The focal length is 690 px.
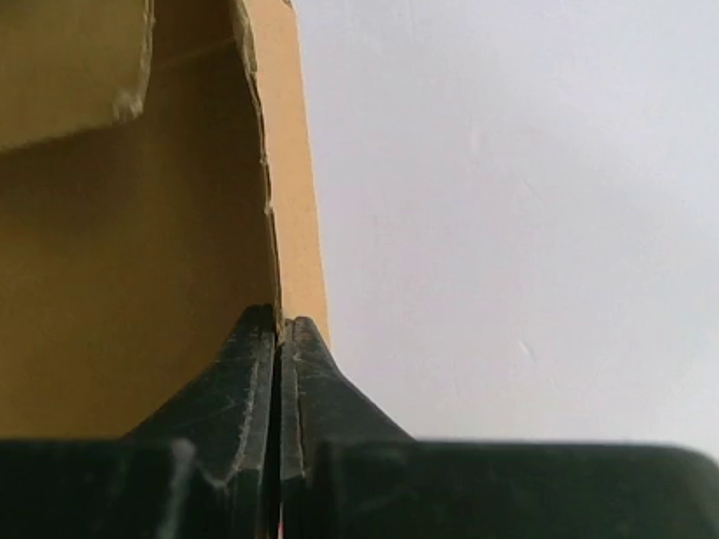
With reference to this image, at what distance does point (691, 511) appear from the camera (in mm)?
35

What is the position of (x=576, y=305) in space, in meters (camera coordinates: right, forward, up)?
(0.169, 0.558, -0.028)

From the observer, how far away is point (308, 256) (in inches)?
6.47

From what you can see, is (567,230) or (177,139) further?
(567,230)

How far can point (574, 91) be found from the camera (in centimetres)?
53.4

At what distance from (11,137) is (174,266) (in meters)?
0.06

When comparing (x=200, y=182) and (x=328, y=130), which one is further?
(x=328, y=130)

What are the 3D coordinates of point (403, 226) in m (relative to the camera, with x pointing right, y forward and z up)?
(0.036, 0.581, 0.036)

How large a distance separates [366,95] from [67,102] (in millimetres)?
466

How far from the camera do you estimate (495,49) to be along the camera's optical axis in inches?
21.37

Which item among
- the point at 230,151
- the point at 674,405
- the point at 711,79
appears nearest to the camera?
the point at 230,151

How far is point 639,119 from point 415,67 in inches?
6.83

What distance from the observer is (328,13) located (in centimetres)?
56.9

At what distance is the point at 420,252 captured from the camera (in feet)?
1.90

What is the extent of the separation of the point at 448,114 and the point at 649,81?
147 mm

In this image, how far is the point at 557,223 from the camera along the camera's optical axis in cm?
55.1

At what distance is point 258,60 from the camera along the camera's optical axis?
13.5 cm

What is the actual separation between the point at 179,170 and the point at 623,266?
0.45 metres

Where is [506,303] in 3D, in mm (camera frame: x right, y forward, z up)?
(117, 570, -27)

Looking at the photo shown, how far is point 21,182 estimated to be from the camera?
182 millimetres

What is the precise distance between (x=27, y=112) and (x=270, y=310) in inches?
2.43

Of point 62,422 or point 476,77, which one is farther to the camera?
point 476,77

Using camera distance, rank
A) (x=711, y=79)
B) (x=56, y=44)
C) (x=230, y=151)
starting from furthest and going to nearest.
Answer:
(x=711, y=79) → (x=230, y=151) → (x=56, y=44)
